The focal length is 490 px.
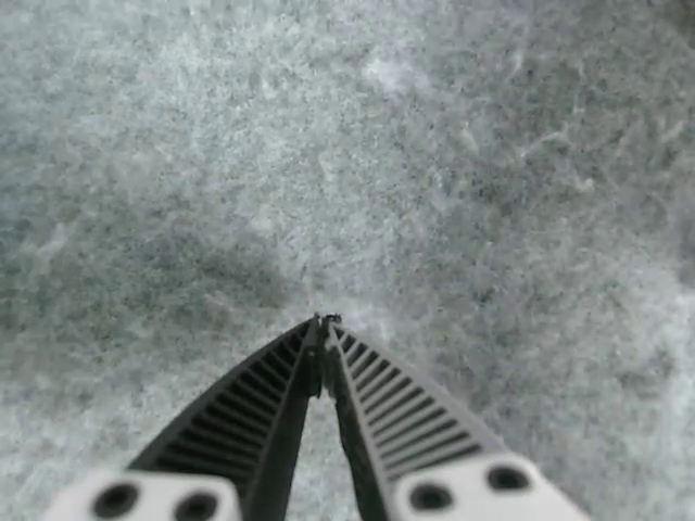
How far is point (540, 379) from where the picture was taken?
0.157 m

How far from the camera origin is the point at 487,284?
15.7 cm

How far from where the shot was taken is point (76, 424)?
135mm

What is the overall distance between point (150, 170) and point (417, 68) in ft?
0.289

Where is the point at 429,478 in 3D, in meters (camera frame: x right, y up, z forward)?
(0.012, -0.033, 0.073)

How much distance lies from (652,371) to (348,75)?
139 mm

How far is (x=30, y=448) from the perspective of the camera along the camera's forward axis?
133 millimetres

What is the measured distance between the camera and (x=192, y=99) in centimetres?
14.5

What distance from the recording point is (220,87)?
14.7 centimetres

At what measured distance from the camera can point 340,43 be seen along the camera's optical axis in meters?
0.154

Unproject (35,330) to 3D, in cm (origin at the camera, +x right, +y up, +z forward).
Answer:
(-8.6, -2.0, 13.5)

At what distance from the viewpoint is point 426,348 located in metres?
0.152

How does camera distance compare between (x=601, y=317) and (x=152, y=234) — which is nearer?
(x=152, y=234)

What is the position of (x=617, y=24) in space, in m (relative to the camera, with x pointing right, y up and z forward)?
(0.094, 0.081, 0.171)

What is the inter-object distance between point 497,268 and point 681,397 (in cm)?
7.8

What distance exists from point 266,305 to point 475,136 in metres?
0.085

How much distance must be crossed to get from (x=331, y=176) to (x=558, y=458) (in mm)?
114

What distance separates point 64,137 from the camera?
13.9cm

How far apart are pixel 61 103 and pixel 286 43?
0.220 ft

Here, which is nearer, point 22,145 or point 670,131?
point 22,145

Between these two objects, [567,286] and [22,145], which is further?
[567,286]
